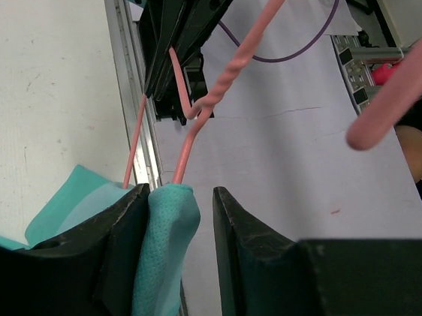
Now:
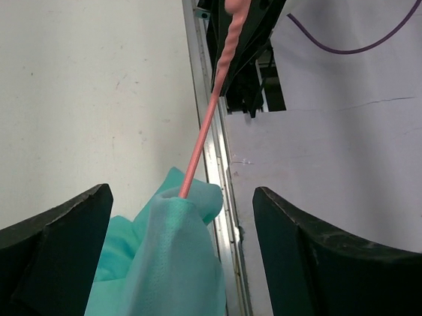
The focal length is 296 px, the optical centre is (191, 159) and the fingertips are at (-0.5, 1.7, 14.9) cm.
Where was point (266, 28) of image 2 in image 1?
[206, 30]
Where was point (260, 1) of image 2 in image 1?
out of view
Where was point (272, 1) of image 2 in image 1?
[223, 1]
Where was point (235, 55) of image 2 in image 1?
[177, 54]
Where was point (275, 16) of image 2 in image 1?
[216, 19]
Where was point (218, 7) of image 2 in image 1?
out of view
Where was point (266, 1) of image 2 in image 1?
[217, 1]
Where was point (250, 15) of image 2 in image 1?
[197, 14]
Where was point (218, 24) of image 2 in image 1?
[160, 19]
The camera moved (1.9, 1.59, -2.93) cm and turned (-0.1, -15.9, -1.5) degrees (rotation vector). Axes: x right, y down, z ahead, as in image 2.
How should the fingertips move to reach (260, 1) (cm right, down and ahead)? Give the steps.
Same point in image 1: out of view, so can't triangulate
Depth ≈ 23.4 cm
Right of the camera ≈ 5.5 cm
Down from the camera ≈ -12.7 cm
Offset = (right, down, depth) − fingertips = (5.5, -12.7, 23.4) − (-0.5, 1.7, 14.9) = (6.0, -14.4, 8.5) cm
Between the fingers? no
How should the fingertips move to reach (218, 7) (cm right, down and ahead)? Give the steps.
Same point in image 1: out of view, so can't triangulate
Depth ≈ 26.7 cm
Right of the camera ≈ 2.4 cm
Down from the camera ≈ -13.9 cm
Offset = (right, down, depth) − fingertips = (2.4, -13.9, 26.7) − (-0.5, 1.7, 14.9) = (2.9, -15.6, 11.8) cm
Between the fingers? no
